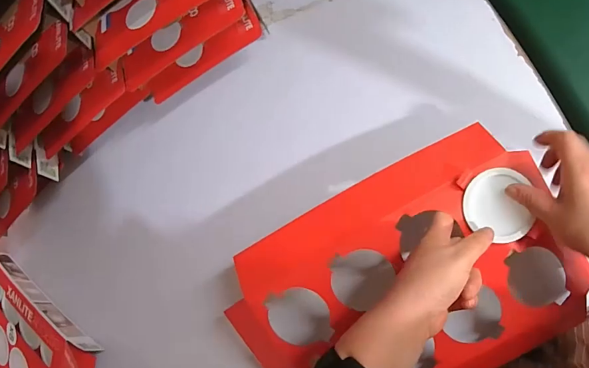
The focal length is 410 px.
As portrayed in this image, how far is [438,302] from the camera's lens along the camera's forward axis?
299 mm

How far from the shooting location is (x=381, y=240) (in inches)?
15.26

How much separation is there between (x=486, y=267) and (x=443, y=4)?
1.221ft

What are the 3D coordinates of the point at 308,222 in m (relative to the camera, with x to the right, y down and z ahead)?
(0.015, 0.039, 0.413)

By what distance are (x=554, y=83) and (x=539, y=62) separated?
0.037 metres

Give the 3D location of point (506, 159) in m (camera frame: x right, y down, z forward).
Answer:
(0.213, -0.029, 0.376)

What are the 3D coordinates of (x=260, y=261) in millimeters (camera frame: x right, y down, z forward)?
(-36, 78, 418)

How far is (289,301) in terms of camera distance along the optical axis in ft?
1.507

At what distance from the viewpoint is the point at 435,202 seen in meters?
0.379

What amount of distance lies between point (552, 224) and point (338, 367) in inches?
8.87

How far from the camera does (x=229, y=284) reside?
1.663ft

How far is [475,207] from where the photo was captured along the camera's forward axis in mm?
363

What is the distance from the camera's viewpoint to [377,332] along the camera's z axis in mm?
292

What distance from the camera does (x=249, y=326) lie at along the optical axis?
1.373 feet

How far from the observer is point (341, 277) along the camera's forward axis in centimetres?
45.7
